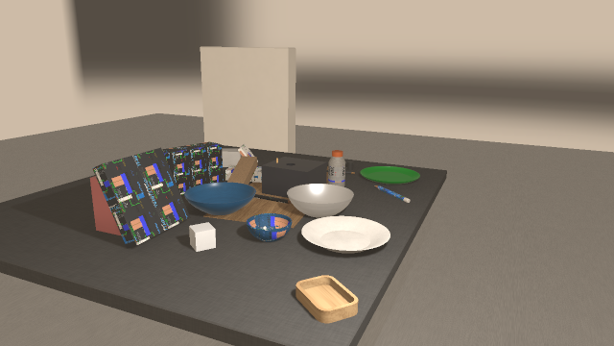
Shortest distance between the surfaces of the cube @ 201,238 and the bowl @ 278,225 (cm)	6.5 centimeters
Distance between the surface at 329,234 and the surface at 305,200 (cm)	18.7 centimeters
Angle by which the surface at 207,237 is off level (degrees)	90 deg
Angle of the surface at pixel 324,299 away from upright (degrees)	90 deg
